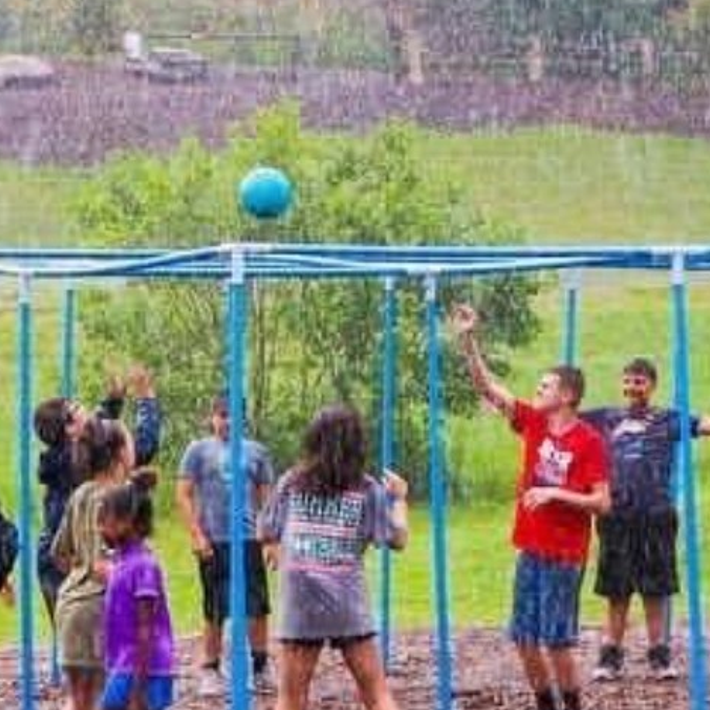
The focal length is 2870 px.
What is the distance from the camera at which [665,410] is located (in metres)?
15.2

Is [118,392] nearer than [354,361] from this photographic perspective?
Yes

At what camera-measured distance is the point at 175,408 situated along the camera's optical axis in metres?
24.5

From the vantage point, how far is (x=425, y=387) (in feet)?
80.8

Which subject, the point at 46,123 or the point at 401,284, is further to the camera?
the point at 46,123

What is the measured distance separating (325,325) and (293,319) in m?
0.27

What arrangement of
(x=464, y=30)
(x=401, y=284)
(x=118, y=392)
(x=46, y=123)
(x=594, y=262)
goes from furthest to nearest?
(x=464, y=30), (x=46, y=123), (x=401, y=284), (x=118, y=392), (x=594, y=262)

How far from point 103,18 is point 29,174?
8.83 meters

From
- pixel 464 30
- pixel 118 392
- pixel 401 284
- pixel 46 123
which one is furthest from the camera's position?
pixel 464 30

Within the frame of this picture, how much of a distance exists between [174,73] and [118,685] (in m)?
42.8

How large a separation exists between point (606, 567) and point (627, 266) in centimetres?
437

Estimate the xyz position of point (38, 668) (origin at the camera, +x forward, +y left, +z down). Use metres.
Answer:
(16.33, 1.80, 1.78)

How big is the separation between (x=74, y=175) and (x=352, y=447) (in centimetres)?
3589

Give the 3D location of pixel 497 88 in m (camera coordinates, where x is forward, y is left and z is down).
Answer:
(54.45, -2.71, -5.05)

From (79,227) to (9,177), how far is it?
58.3 feet

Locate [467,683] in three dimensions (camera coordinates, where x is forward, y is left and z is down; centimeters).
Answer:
(1548, -61, 178)

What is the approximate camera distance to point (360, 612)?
10958 millimetres

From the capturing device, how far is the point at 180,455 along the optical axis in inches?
976

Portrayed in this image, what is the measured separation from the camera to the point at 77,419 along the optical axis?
12.8m

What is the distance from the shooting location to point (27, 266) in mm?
11961

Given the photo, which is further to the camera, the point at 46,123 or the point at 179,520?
the point at 46,123

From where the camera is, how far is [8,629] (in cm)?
1991

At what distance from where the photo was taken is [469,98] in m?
53.3
